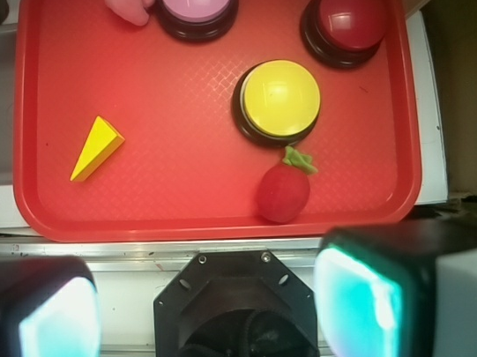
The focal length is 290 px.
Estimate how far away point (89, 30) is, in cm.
29.9
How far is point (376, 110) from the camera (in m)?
0.30
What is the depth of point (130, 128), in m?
0.29
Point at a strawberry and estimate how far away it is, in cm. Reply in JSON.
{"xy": [285, 189], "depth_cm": 25.6}
